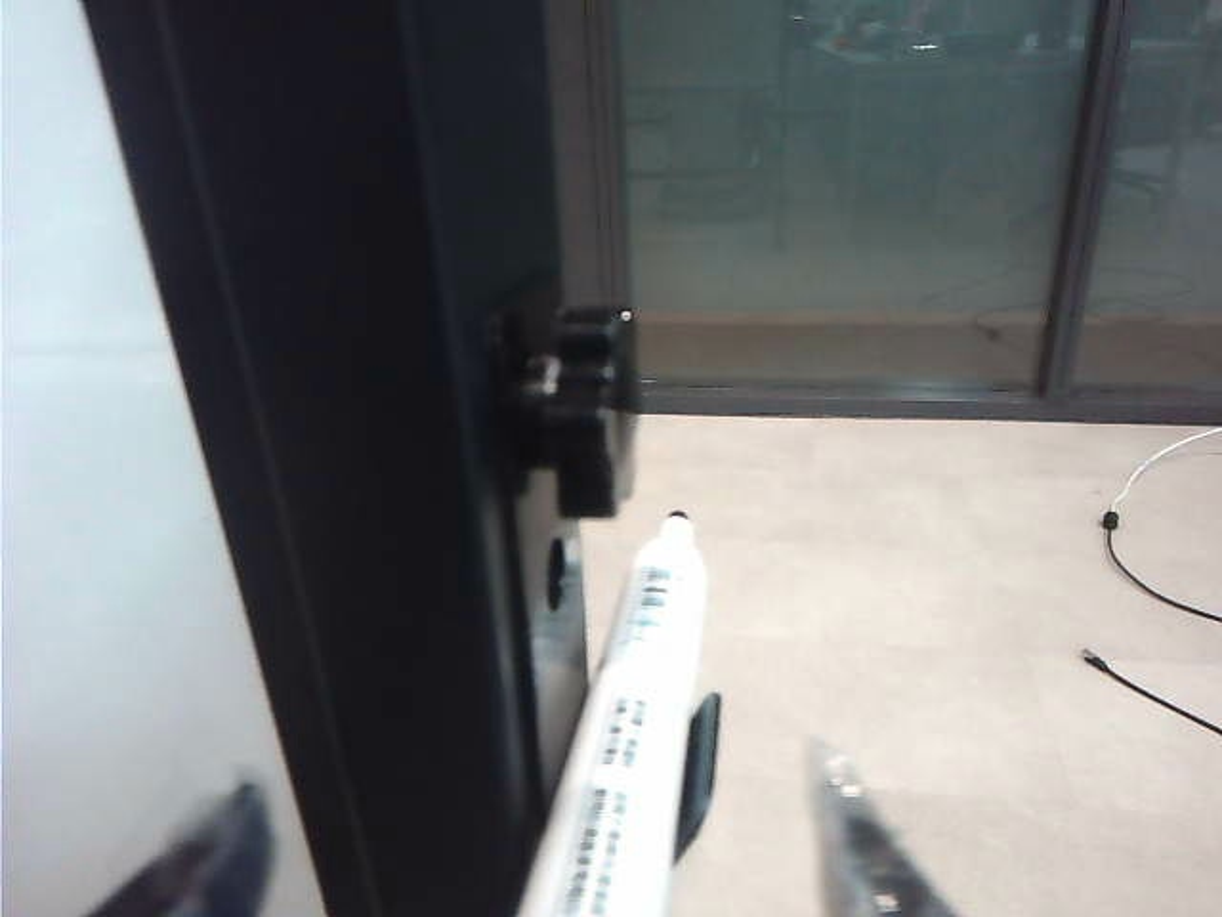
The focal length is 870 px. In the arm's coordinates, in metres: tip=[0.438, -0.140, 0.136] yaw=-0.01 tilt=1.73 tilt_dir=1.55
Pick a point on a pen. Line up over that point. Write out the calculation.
Pen: at (631, 738)
Spot straight below the gripper: (540, 793)
Gap right in the image ≈ 0.010 m
Gap up in the image ≈ 0.012 m
Image right, in the arm's axes = (cos(yaw), sin(yaw)) = (cos(-0.01), sin(-0.01)) = (1.000, -0.010)
Image up, in the arm's axes = (-sin(yaw), cos(yaw)) = (0.010, 1.000)
Move = gap right × image right + gap up × image up = 0.010 × (1.000, -0.010) + 0.012 × (0.010, 1.000) = (0.010, 0.012) m
New position = tip + move = (0.438, -0.140) + (0.010, 0.012) = (0.448, -0.128) m
Length of the move = √(0.010² + 0.012²) = 0.016 m
Lined up before moving (within 0.02 m)? 0.016 < 0.02, so yes
